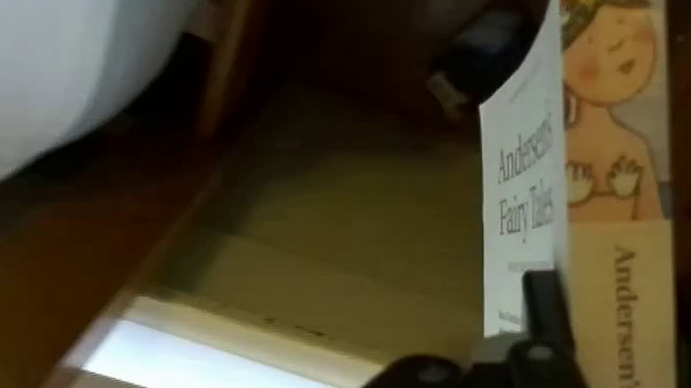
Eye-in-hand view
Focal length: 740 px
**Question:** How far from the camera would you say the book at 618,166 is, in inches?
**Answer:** Close to 5.4 inches.

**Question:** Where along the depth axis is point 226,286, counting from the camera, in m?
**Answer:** Point 226,286 sits about 0.665 metres away.

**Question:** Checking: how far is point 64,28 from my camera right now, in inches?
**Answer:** It's 16.0 inches away.

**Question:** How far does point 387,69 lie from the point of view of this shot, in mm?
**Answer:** The camera is 1155 millimetres from point 387,69.

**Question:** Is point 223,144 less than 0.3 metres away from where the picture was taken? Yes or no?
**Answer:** No.

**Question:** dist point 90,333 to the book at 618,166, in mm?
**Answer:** 348 millimetres or so.

